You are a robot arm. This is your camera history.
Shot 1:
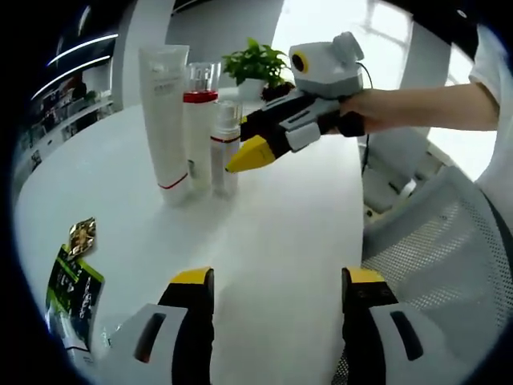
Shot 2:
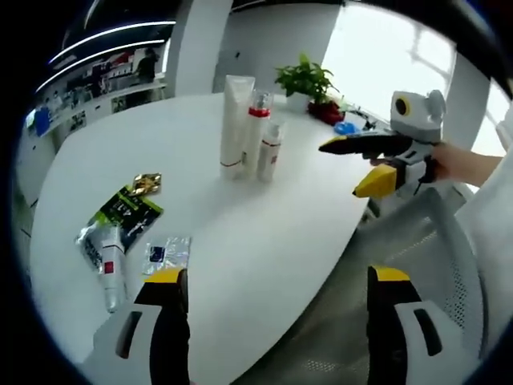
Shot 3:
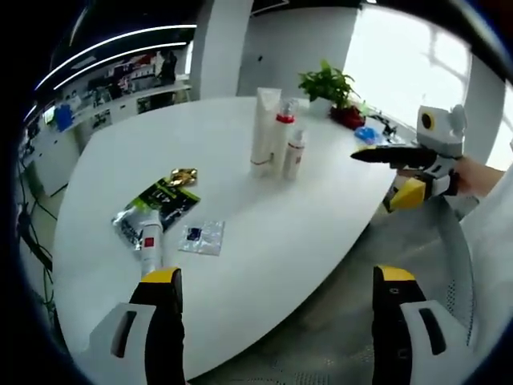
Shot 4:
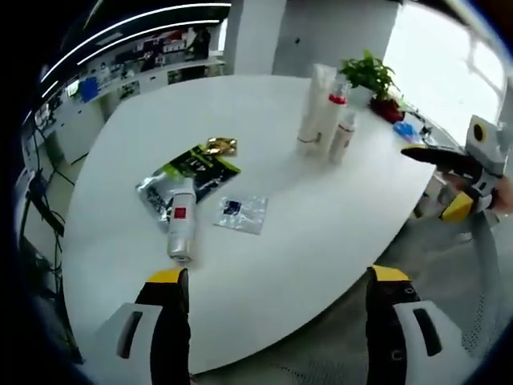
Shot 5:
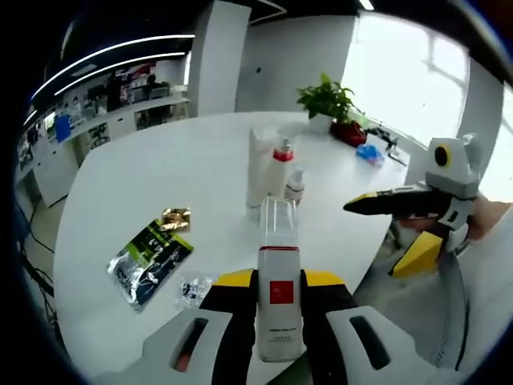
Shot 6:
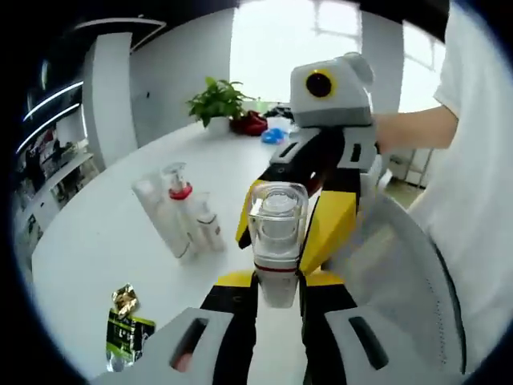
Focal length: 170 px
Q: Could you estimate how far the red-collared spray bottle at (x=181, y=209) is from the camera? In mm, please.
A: 246mm
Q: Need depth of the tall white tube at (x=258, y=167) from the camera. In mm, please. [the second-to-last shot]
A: 269mm
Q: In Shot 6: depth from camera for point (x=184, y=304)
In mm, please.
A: 207mm
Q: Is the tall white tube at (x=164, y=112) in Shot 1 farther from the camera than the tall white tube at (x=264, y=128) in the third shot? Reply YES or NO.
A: NO
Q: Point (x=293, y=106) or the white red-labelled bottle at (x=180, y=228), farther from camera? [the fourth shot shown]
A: point (x=293, y=106)
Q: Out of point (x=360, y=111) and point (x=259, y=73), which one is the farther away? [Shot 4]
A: point (x=259, y=73)
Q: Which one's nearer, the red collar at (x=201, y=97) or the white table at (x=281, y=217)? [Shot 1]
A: the red collar
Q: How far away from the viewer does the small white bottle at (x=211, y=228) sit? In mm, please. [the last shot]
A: 261mm
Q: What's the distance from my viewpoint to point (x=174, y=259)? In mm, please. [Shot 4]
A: 163mm
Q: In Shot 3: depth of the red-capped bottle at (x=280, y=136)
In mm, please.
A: 335mm
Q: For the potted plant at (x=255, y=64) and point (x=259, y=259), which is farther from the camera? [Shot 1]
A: the potted plant at (x=255, y=64)
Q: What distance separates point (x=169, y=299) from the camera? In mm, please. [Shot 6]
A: 210mm
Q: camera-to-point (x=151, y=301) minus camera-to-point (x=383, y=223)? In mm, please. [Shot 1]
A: -98mm
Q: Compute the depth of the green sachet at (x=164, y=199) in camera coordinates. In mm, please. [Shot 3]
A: 270mm
